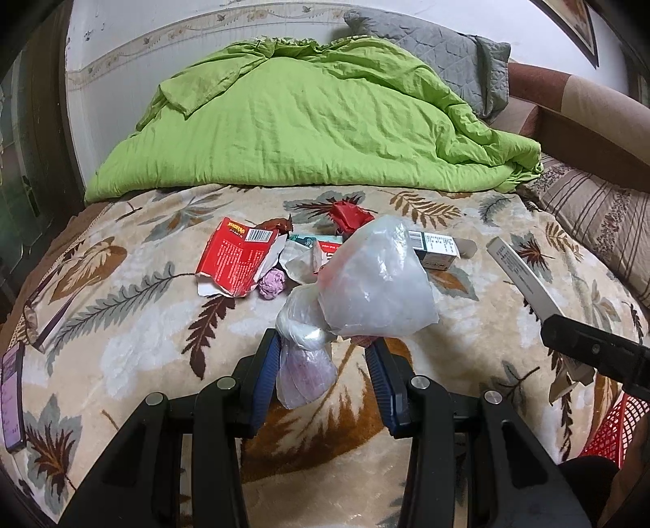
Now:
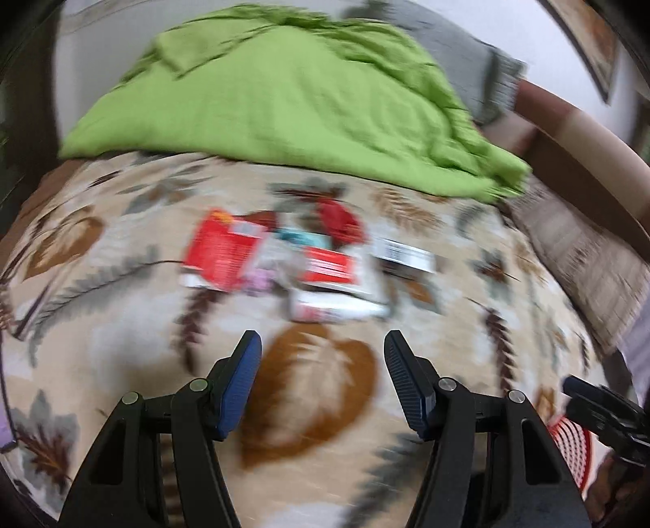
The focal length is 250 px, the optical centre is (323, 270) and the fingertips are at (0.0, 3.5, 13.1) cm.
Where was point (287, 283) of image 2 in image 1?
[302, 282]
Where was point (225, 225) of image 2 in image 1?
[239, 234]
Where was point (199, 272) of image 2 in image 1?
[212, 280]
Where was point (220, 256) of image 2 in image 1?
[233, 263]
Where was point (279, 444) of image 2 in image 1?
[293, 453]
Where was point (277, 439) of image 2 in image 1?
[292, 448]
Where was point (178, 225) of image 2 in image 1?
[194, 243]
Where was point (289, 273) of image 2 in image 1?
[303, 272]
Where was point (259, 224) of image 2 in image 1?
[272, 230]
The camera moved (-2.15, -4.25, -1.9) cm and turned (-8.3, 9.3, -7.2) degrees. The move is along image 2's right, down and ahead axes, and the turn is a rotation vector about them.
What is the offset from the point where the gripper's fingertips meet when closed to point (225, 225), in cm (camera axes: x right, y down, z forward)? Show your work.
In image 1: (239, 234)
Lens distortion: small
Corrected for the turn = (239, 234) rotated by (8.3, -9.3, 7.2) degrees = (195, 178)
Parallax in y = 178 - 225 = -47 px
Pixels from centre = 178 - 270 = -92 px
Depth = (focal length · move down - pixels from centre · move ahead) / parallax = (250 · (-4.25) - (-92) · (-1.9)) / (-47) = (-1062.5 - 174.8) / (-47) = -1237.3 / (-47) = 26.3 cm
Right of the camera ≈ -11.1 cm
Down from the camera ≈ -5.1 cm
Offset = (right, down, depth) - fingertips = (-11.1, -5.1, 26.3) - (0.0, 3.5, 13.1) = (-11.1, -8.6, 13.2) cm
Is that point where the fingertips would close? no
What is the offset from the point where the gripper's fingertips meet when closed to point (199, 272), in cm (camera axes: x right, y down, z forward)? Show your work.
In image 1: (212, 280)
Lens distortion: small
Corrected for the turn = (212, 280) rotated by (8.3, -9.3, 7.2) degrees = (160, 225)
Parallax in y = 225 - 272 = -47 px
Pixels from centre = 225 - 270 = -45 px
Depth = (focal length · move down - pixels from centre · move ahead) / parallax = (250 · (-4.25) - (-45) · (-1.9)) / (-47) = (-1062.5 - 85.5) / (-47) = -1148 / (-47) = 24.4 cm
Right of the camera ≈ -13.2 cm
Down from the camera ≈ 0.2 cm
Offset = (right, down, depth) - fingertips = (-13.2, 0.2, 24.4) - (0.0, 3.5, 13.1) = (-13.2, -3.3, 11.3) cm
Is that point where the fingertips would close? no
